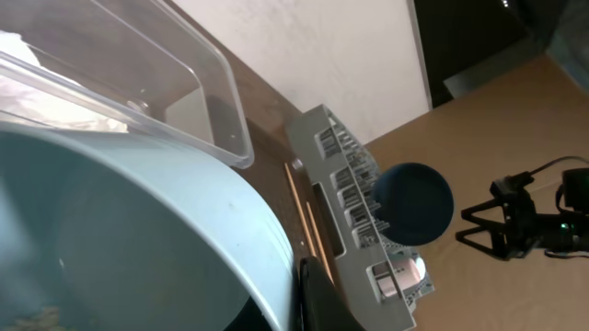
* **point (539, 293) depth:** 90 centimetres
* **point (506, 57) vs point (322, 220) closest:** point (322, 220)
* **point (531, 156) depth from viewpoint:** 99 centimetres
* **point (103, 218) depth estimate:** 11 centimetres
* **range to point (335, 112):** 93 centimetres
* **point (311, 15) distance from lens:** 58 centimetres
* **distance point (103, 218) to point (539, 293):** 119 centimetres
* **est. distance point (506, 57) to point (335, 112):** 64 centimetres
